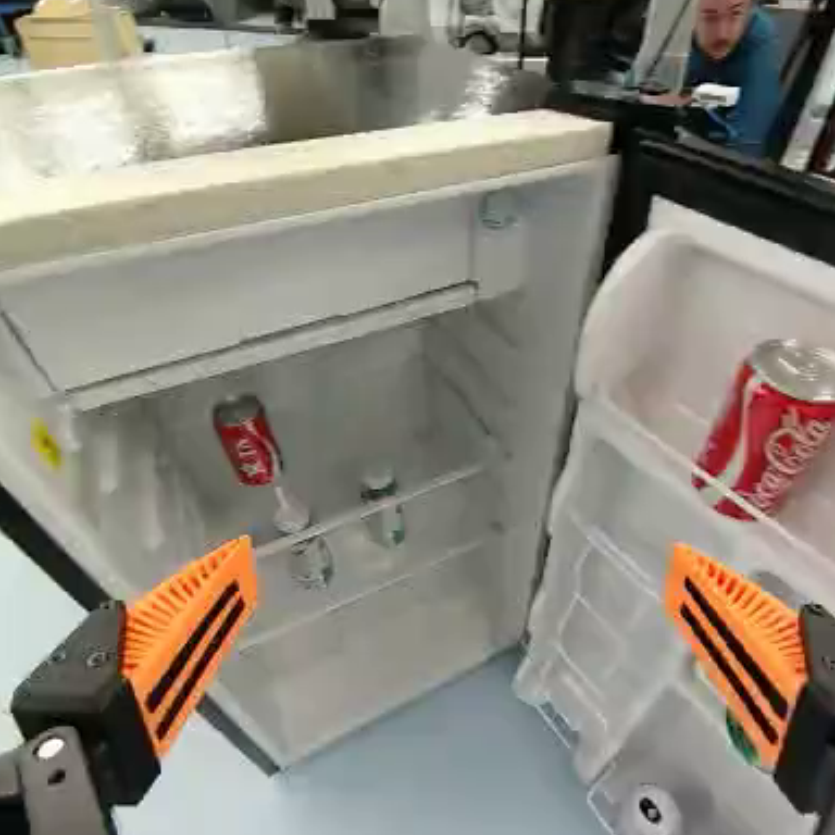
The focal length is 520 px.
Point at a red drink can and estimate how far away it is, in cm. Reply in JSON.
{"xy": [792, 390], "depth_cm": 26.9}
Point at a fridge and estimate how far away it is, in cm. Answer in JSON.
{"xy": [503, 309], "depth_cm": 54.5}
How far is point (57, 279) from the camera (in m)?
0.317
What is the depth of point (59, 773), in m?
0.096
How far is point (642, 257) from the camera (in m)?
0.328
